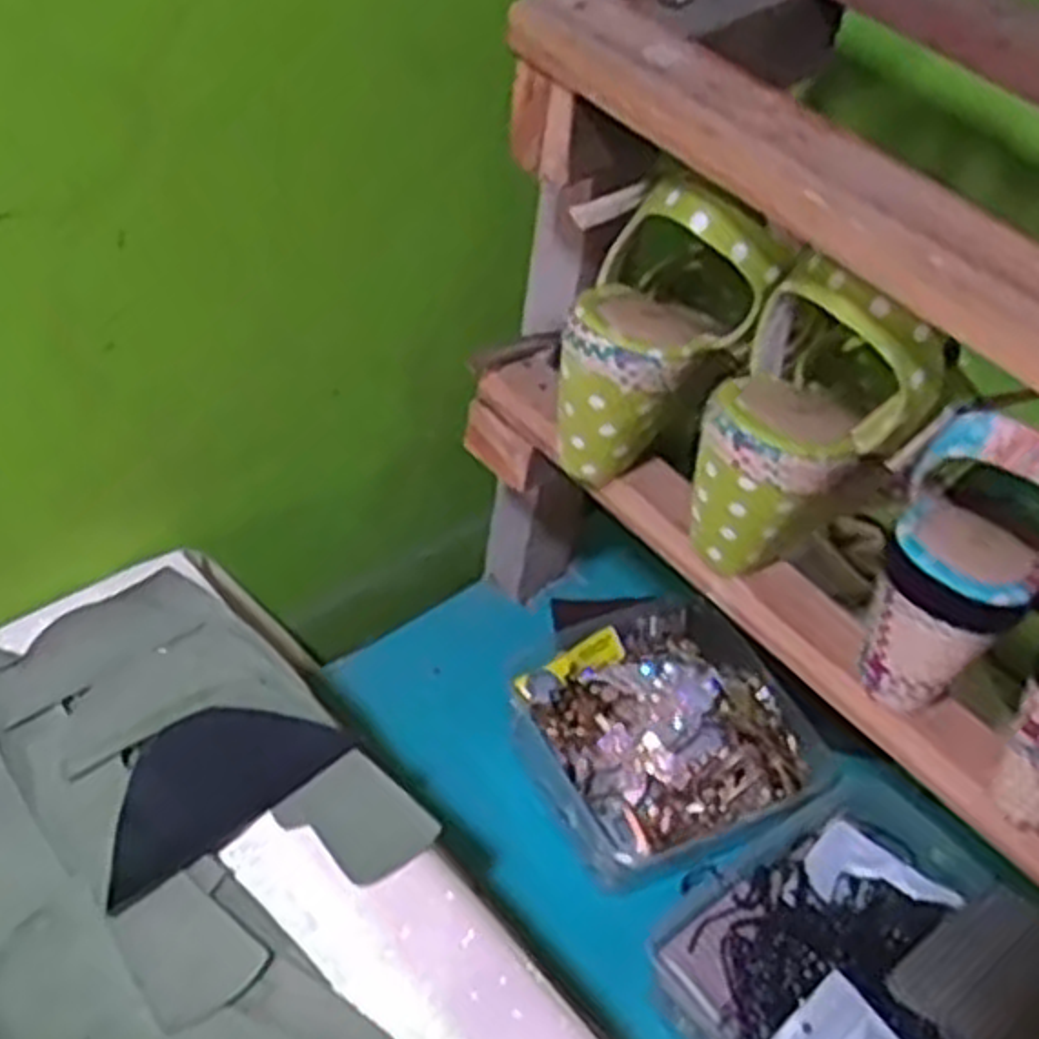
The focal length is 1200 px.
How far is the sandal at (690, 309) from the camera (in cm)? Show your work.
Edge pixels: (738, 204), (566, 473)
Real span ≈ 14.7 cm
Apparent span = √((738 − 566)² + (473 − 204)²) = 319 px
Depth = focal length × real span / apparent span = 1200 × 14.7 / 319 = 55.3 cm
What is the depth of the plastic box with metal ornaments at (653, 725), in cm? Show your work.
Edge pixels: (563, 599), (724, 850)
Real span ≈ 18.6 cm
Apparent span = √((724 − 563)² + (850 − 599)²) = 298 px
Depth = focal length × real span / apparent span = 1200 × 18.6 / 298 = 74.9 cm
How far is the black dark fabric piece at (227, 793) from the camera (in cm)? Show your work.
Edge pixels: (109, 910), (346, 732)
Real span ≈ 14.4 cm
Apparent span = √((346 − 109)² + (910 − 732)²) = 296 px
Depth = focal length × real span / apparent span = 1200 × 14.4 / 296 = 58.4 cm
